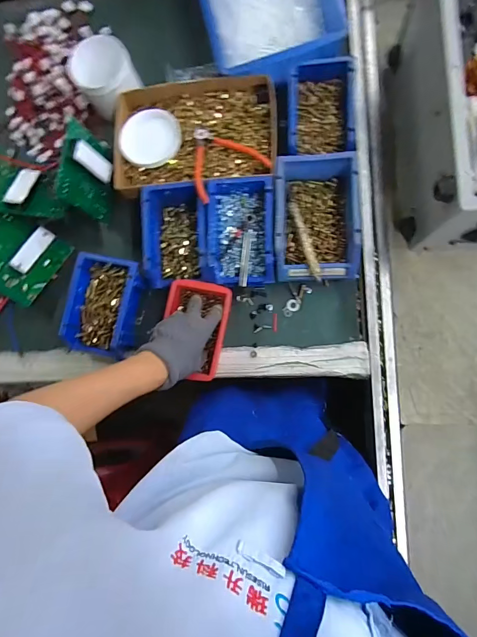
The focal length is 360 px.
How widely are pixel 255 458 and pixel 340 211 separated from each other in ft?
1.346

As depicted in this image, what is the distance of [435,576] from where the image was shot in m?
0.542

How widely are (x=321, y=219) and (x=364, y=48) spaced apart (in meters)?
0.338

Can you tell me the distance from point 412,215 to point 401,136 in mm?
141

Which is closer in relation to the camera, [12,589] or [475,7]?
[12,589]

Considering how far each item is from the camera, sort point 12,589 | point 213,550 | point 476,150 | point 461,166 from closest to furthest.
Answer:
point 12,589, point 213,550, point 461,166, point 476,150

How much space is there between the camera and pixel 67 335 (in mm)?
582

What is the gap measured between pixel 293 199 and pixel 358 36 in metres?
0.346

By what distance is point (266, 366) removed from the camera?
23.19 inches

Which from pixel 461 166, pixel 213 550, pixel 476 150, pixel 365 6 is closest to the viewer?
pixel 213 550

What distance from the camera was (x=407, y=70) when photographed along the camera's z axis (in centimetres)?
58.1

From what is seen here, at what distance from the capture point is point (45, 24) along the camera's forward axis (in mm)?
686

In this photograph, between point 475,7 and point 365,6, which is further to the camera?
point 365,6

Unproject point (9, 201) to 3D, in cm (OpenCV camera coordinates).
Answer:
(-36.2, -18.5, 56.8)

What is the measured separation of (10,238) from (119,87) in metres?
0.312

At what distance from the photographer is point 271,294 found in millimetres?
606

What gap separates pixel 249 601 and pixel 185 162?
59.0cm

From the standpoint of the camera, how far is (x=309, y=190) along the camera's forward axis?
591mm

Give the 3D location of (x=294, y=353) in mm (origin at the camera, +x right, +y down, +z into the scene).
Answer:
(92, 58, 587)

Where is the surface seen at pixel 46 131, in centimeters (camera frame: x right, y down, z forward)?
(-36.7, -35.6, 68.6)

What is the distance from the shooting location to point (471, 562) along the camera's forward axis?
54.7 cm

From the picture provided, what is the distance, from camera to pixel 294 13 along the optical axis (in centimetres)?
61.5
